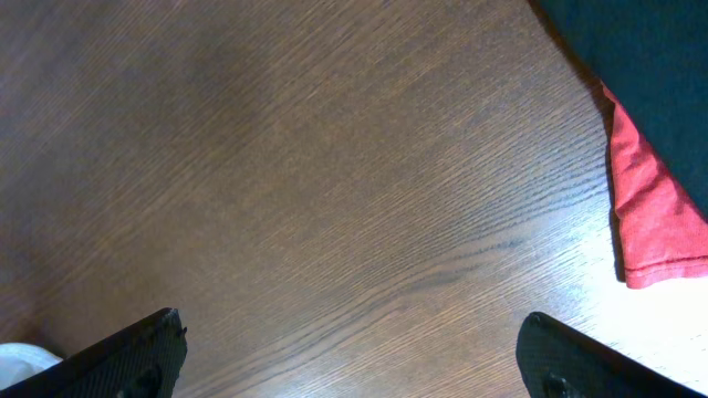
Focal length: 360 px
Lining the jaws up with the cloth at (637,39) requires a translation of 162 mm right and 69 mm up.
The gap from the gripper tips to the red garment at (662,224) is around 238 mm.
Moving straight along its axis, the tool tip reaches the level of the cloth at (637,39) after 151 mm.
